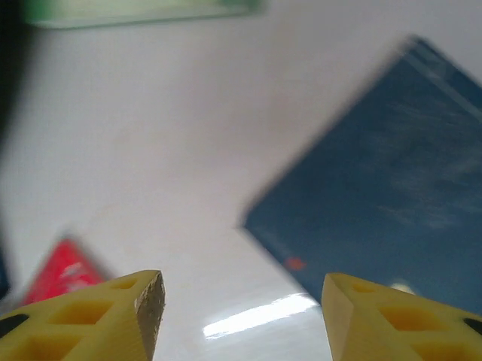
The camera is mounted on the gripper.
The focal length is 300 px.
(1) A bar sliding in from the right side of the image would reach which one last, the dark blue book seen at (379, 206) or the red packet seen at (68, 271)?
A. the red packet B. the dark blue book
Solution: A
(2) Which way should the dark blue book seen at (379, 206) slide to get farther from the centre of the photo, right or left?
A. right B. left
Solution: A
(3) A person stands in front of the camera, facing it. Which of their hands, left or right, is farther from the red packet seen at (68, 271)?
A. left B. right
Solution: A
